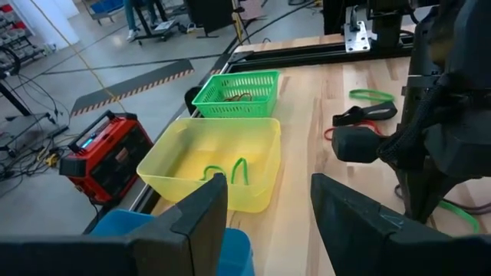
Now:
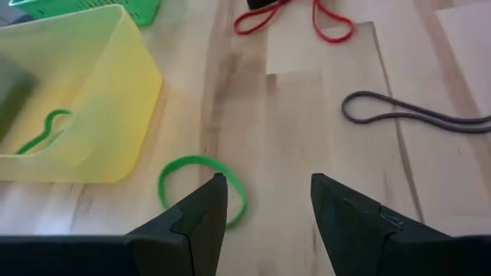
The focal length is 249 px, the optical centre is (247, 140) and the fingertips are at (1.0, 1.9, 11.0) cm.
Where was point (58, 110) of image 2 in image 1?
[211, 165]
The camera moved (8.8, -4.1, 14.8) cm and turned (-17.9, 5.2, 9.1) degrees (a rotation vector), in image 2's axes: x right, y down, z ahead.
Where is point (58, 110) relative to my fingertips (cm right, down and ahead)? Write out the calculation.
Same point in image 1: (211, 165)
Lens distortion: small
Without the rotation = (211, 165) rotated by (17.9, -5.2, -9.1) degrees = (185, 94)
Parallax in x = 185 - 58 = 127 px
Pixels from centre = 185 - 247 = -62 px
Depth = (focal length * move right - pixels from centre * move ahead) / parallax = (249 * 8.8 - (-62) * 14.8) / 127 = (2191.2 - (-917.6)) / 127 = 3108.8 / 127 = 24.5 cm
Right of the camera: about -18.8 cm
Down from the camera: about -2.9 cm
From the fingertips = (right, down, depth) - fingertips = (-18.8, -2.9, 24.5) - (1.0, 1.9, 11.0) = (-19.8, -4.8, 13.5) cm
Is that point where the fingertips would close? no
